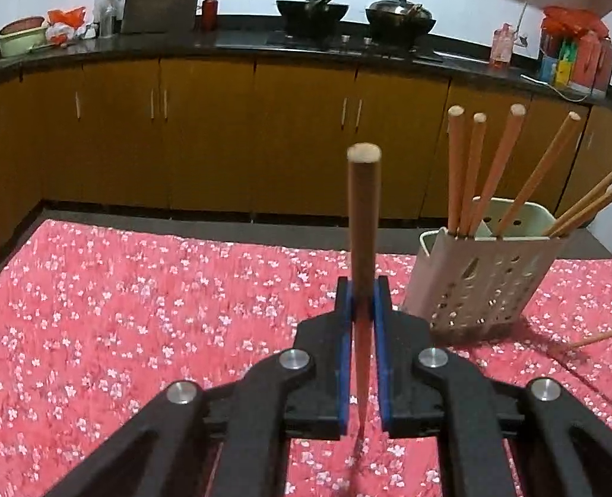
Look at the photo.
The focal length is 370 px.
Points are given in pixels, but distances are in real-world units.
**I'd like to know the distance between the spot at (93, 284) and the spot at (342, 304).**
0.38 meters.

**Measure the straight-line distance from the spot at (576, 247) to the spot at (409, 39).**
1.41 meters.

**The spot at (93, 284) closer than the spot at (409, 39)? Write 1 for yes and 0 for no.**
1

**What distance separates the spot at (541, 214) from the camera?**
0.30 meters.

